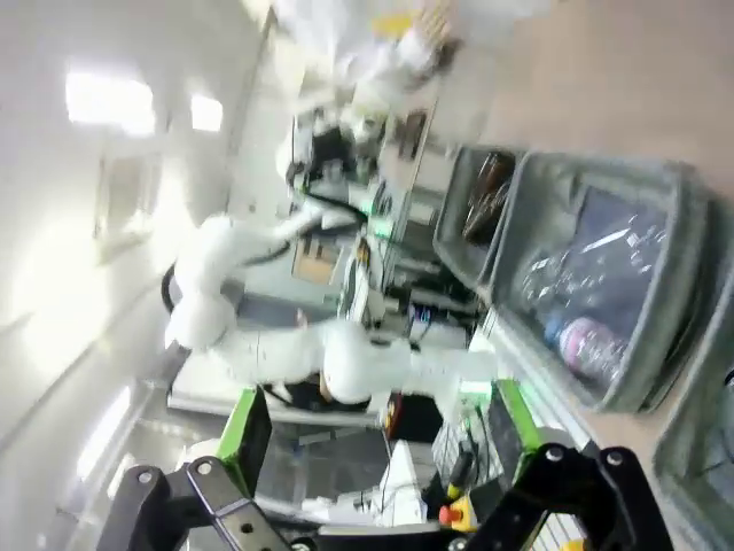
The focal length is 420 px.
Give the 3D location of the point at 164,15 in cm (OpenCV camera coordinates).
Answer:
(-151.7, -199.7, 238.8)

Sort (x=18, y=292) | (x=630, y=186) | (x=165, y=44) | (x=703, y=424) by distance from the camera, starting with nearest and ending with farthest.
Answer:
(x=703, y=424), (x=630, y=186), (x=18, y=292), (x=165, y=44)

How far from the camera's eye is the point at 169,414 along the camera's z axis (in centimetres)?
334.6

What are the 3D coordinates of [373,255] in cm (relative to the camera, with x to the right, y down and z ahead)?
(3.4, -17.4, 258.2)

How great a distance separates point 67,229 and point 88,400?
1.37 meters

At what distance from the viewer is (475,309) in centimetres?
266.5

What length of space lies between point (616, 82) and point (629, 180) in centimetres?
18.7

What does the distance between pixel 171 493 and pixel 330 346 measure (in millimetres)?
840

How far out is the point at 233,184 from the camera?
5.12 metres

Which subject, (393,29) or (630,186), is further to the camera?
(393,29)

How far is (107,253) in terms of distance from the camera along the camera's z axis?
103.28 inches

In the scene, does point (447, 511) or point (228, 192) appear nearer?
point (447, 511)

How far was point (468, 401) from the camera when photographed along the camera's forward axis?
0.89m

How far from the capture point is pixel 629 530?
66mm

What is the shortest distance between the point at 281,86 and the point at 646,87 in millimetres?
5243

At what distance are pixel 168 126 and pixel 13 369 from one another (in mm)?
2275

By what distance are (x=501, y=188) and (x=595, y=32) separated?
0.32m

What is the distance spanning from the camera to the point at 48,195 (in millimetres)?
1841

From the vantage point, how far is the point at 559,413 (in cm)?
67.4

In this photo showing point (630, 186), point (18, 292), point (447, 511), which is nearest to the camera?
point (630, 186)

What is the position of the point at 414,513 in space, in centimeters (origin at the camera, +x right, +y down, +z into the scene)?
(11.7, 57.3, 92.5)

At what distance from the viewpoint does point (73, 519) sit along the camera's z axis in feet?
7.07

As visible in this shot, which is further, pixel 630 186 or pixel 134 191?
pixel 134 191
